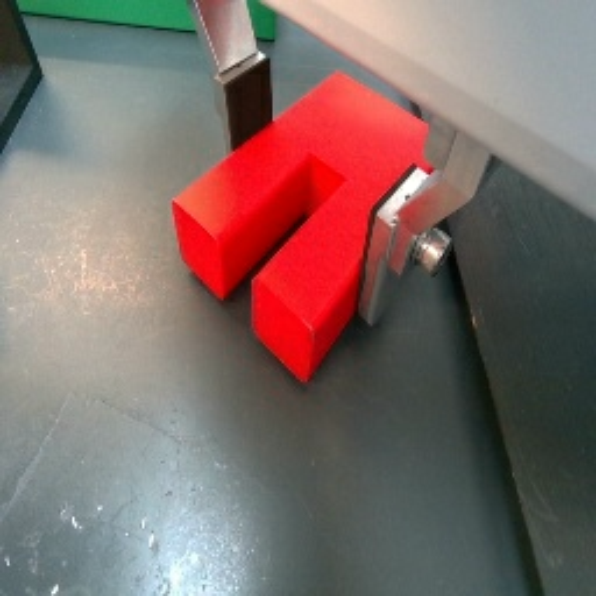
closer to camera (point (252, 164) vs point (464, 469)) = Point (464, 469).
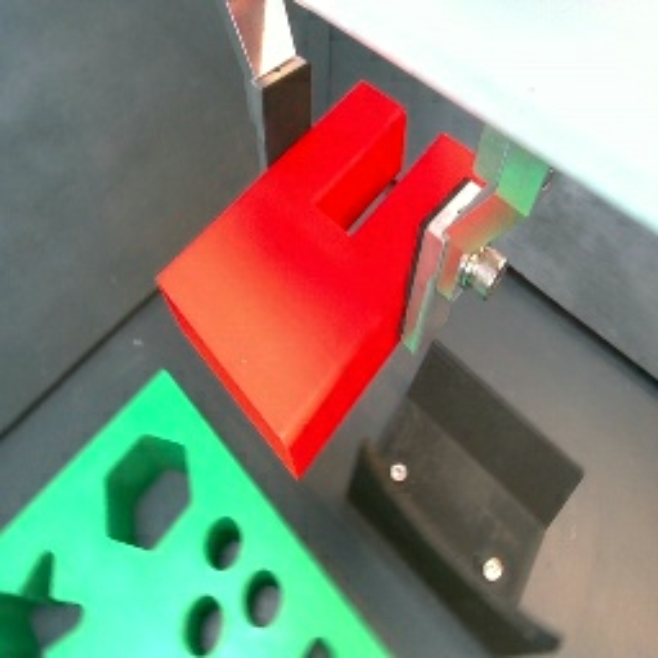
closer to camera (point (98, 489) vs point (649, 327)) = Point (98, 489).
